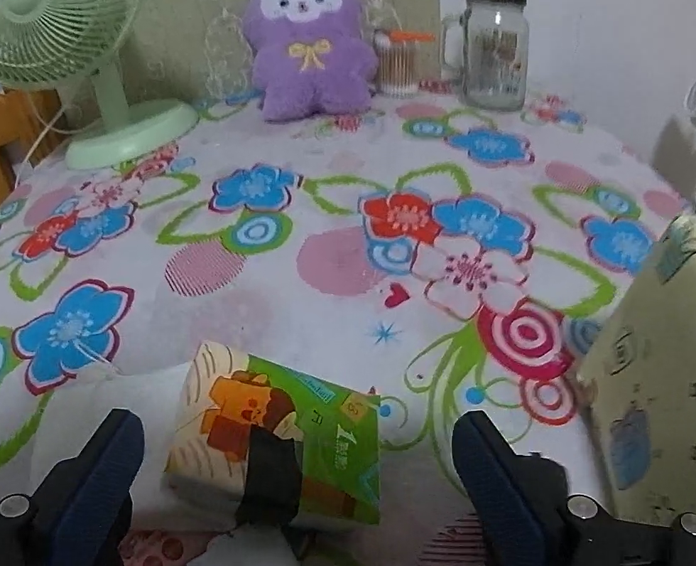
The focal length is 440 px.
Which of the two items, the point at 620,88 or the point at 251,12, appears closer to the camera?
the point at 251,12

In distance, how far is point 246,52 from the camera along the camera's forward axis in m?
0.521

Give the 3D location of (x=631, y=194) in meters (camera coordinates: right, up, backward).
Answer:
(0.249, 0.077, -0.318)

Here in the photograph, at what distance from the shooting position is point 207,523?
12.5 cm

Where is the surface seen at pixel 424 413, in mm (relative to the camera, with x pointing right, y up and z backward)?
(34, -55, -180)

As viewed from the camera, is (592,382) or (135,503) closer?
(135,503)

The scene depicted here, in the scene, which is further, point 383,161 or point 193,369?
point 383,161

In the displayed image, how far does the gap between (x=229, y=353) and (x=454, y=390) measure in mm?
101

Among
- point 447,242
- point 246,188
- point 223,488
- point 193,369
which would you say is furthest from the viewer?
point 246,188

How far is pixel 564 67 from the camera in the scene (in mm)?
554

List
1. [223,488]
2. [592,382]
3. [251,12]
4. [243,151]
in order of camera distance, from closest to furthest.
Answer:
[223,488] → [592,382] → [243,151] → [251,12]

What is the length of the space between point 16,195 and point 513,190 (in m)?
0.512

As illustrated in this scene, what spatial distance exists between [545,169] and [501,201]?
82mm

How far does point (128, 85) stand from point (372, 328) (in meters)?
0.537

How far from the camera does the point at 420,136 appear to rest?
0.401m

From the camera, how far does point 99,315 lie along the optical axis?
23.4 cm

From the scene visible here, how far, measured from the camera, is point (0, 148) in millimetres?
522

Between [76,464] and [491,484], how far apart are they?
0.301 ft

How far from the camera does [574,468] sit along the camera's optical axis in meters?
0.154

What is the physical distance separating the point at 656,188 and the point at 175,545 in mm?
445

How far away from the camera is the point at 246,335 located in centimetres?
21.9

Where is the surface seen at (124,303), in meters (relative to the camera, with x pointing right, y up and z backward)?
(-0.135, -0.012, -0.241)

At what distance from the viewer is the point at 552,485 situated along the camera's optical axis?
0.252ft
